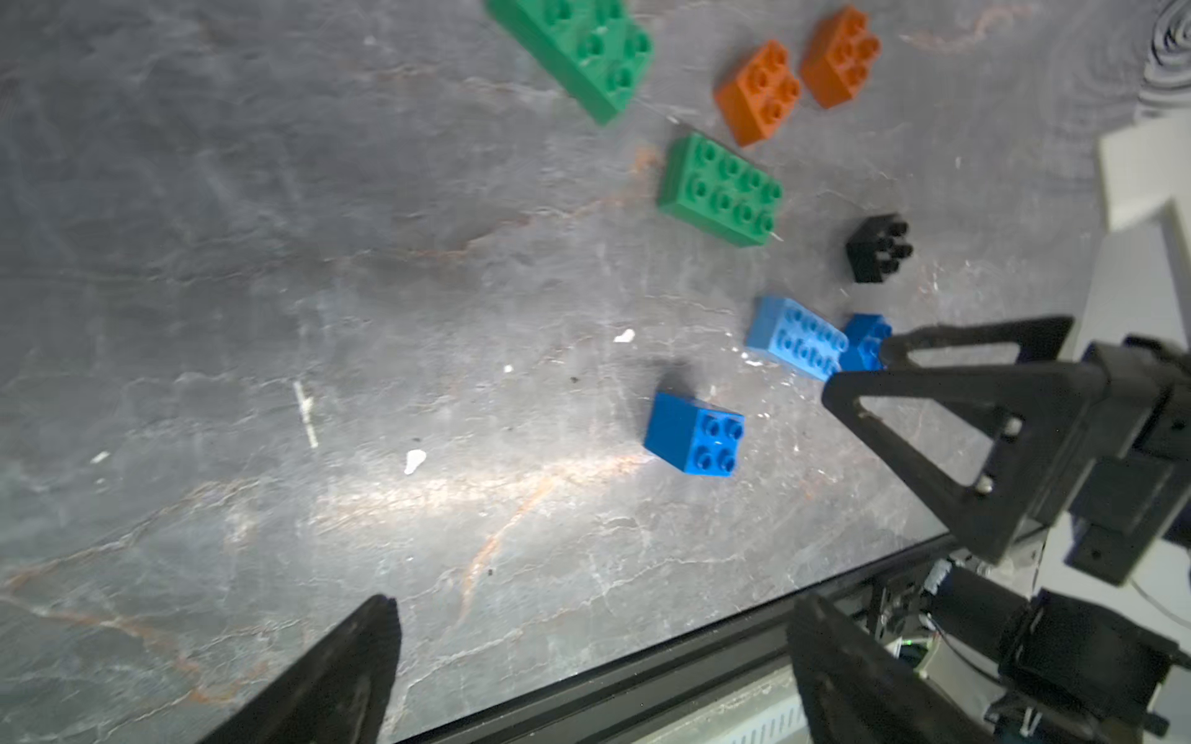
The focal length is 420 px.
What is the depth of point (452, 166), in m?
0.170
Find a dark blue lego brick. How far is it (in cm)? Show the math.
Pixel: (696, 432)
Edge pixels: (648, 425), (737, 447)
Apparent span = √((737 - 648)² + (447 - 425)²) = 92 px
Actual span ≈ 4.7 cm
Distance = focal length × actual span / apparent span = 420 × 4.7 / 92 = 21.5 cm
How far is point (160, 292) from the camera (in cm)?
13.8
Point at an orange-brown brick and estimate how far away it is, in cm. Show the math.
Pixel: (758, 97)
Edge pixels: (737, 71), (783, 118)
Apparent span = √((783 - 737)² + (118 - 71)²) = 66 px
Actual span ≈ 3.2 cm
Distance = focal length × actual span / apparent span = 420 × 3.2 / 66 = 20.4 cm
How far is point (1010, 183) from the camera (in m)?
0.367
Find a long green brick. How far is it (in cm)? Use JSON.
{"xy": [717, 192], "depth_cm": 20.5}
